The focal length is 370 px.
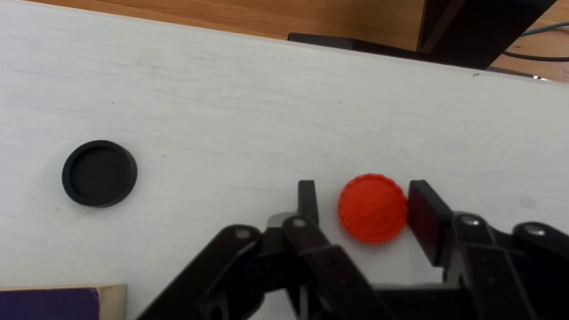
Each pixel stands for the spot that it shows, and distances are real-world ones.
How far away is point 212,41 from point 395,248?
0.459 ft

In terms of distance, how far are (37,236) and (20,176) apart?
0.03 meters

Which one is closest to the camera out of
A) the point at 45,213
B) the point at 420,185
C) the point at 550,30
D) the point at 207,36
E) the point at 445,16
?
the point at 420,185

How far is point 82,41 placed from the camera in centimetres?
19.8

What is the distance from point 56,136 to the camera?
0.608 ft

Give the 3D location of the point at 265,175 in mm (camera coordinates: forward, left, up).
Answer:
(178, 9, -8)

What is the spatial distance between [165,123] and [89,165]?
3.9cm

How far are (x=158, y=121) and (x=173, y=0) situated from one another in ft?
2.95

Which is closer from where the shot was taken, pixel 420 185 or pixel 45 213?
pixel 420 185

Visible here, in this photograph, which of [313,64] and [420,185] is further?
[313,64]

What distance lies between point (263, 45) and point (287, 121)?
4.4 centimetres

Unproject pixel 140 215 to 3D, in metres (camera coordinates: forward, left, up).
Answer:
(0.175, 0.067, -0.026)

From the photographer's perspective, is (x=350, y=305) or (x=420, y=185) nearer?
(x=350, y=305)

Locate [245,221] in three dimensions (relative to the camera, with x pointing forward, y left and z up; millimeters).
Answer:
(173, 18, -29)

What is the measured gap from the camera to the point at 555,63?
34.10 inches

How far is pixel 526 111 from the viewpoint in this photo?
18.2 cm

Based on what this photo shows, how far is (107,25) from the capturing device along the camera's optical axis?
0.654ft

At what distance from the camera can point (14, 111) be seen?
0.19m

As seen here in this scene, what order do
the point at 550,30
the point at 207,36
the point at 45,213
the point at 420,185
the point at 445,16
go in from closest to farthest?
the point at 420,185 → the point at 45,213 → the point at 207,36 → the point at 445,16 → the point at 550,30

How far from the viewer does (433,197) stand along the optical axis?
0.472 ft

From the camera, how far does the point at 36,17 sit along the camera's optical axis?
0.20 metres

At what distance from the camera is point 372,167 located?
17.8 cm

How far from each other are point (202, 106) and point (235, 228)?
0.290 ft
